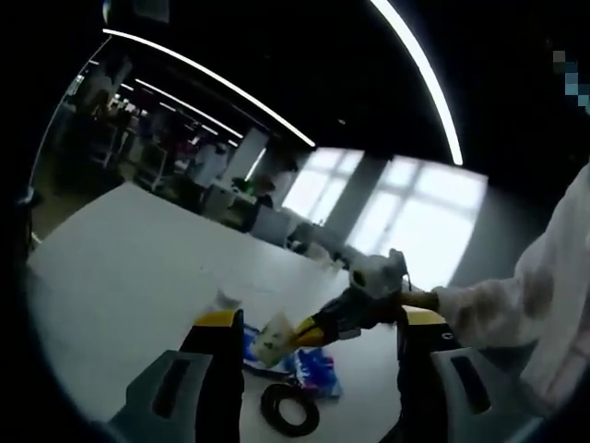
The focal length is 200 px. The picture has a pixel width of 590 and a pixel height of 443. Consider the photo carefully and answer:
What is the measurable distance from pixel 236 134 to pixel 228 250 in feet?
17.127

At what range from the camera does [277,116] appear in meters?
3.839

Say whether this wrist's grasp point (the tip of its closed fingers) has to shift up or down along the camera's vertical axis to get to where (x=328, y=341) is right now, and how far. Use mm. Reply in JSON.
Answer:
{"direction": "down", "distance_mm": 114}

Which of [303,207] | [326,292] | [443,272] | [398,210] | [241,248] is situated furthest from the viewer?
[303,207]

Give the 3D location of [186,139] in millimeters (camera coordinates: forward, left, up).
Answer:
(2463, 2107, 1441)

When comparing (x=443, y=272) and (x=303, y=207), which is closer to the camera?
(x=443, y=272)

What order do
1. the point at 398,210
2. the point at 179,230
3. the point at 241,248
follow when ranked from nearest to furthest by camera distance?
the point at 179,230 < the point at 241,248 < the point at 398,210

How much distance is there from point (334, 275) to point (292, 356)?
3.424 ft

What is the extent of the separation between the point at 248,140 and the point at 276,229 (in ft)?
13.107

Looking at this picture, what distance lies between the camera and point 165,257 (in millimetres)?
431

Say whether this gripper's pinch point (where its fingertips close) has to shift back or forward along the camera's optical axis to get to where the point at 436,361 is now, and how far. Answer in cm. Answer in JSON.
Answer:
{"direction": "back", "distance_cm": 7.3}

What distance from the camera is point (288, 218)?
93.40 inches

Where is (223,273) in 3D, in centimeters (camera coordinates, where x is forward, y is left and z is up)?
(57.4, 29.6, -14.8)

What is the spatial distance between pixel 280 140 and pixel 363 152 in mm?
2904

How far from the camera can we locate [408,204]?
264.6cm

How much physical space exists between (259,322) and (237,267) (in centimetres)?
29.4

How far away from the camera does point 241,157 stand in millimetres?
5000

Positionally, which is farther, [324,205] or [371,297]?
[324,205]

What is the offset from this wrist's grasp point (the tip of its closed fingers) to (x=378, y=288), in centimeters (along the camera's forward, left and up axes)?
(13.3, -9.2, -3.5)

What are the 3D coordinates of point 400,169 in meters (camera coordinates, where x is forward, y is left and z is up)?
(2.925, -1.413, 0.965)

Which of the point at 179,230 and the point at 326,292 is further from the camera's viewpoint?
the point at 326,292

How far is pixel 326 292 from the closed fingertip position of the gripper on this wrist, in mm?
886

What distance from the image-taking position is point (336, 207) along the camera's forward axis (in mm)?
3626

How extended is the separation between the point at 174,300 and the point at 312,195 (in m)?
3.991

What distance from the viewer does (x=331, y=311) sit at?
286 mm

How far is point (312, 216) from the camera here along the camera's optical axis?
3.986 m

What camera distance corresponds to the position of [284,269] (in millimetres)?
962
